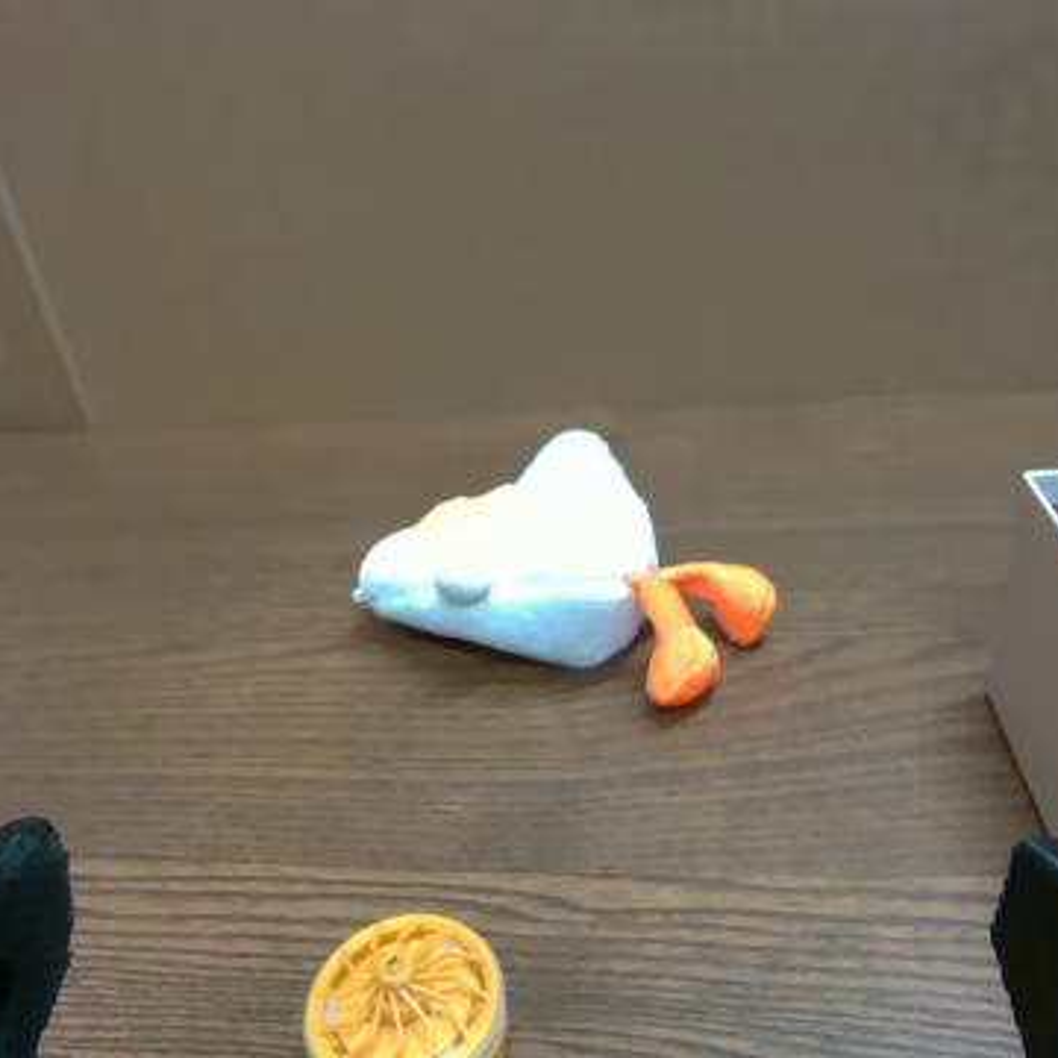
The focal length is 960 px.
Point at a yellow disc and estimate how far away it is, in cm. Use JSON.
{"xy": [409, 983], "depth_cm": 24.6}
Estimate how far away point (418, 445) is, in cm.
59.5
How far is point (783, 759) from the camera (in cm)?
33.3
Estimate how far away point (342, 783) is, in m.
0.345
